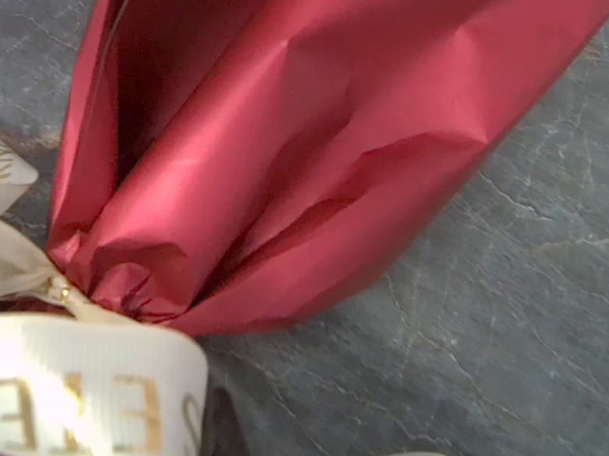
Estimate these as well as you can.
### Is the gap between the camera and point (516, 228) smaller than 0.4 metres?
yes

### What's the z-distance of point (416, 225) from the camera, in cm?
Roughly 17.9 centimetres.

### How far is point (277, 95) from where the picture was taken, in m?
About 0.136 metres.

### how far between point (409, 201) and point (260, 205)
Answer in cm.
It's about 4.6 centimetres.

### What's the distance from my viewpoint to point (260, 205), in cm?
The depth is 15.4 centimetres.

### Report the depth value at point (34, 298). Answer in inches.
Roughly 5.4 inches.

